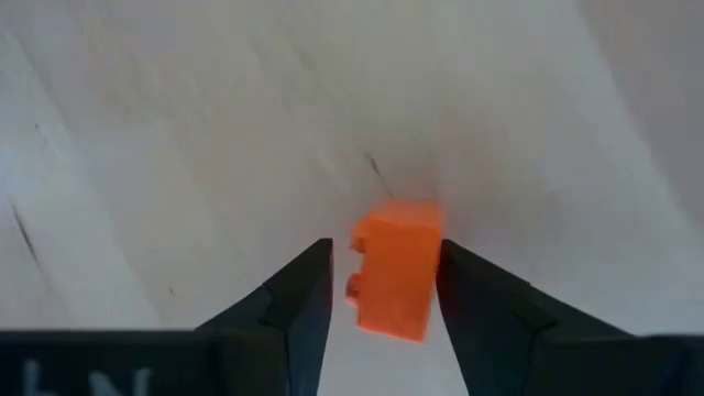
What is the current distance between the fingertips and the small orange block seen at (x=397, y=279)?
Something like 1.2cm.
